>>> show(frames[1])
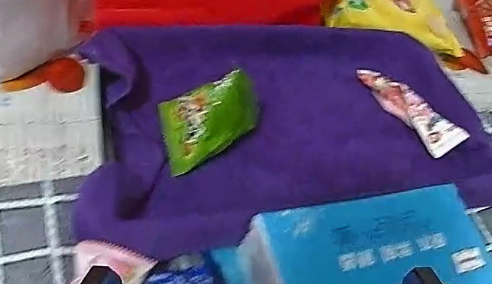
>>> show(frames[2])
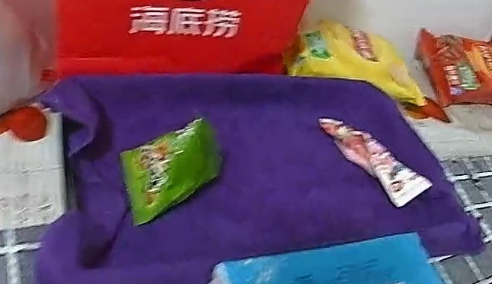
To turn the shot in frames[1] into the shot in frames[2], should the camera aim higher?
Yes
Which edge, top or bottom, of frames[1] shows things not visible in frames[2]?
Bottom
